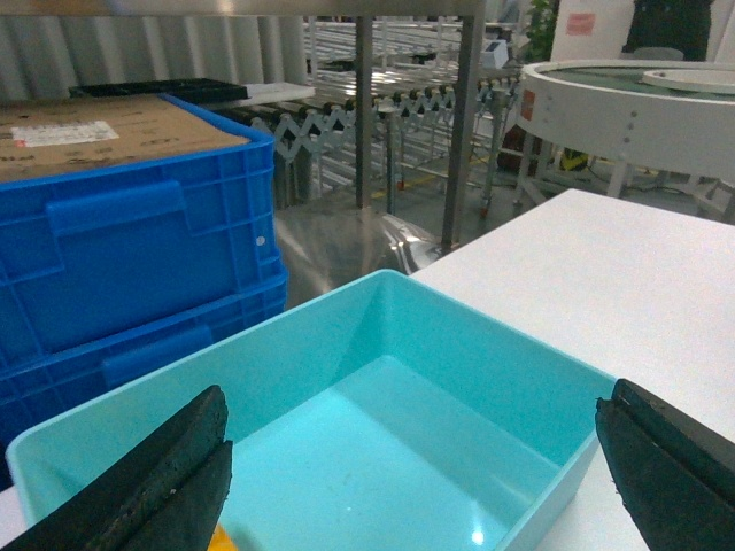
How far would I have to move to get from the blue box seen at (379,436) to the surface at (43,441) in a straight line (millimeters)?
The estimated distance from the surface at (43,441) to the blue box seen at (379,436) is 236 mm.
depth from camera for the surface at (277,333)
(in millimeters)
Relative to the camera, the surface at (277,333) sits at a depth of 380 mm.
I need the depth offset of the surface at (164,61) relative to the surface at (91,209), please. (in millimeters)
Seen from the camera, the surface at (164,61) lies further off than the surface at (91,209) by about 1404 mm.
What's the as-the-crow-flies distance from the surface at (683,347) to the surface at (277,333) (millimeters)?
The surface at (277,333) lies at a distance from the surface at (683,347) of about 443 mm.
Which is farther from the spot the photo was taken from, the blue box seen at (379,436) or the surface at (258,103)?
Of the blue box seen at (379,436) and the surface at (258,103), the one with the larger depth is the surface at (258,103).
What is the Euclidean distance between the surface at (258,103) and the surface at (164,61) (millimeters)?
Straight-line distance, the surface at (258,103) to the surface at (164,61): 513 mm.
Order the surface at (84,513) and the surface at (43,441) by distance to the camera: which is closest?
Of the surface at (84,513) and the surface at (43,441), the one in front from the camera's view is the surface at (84,513).
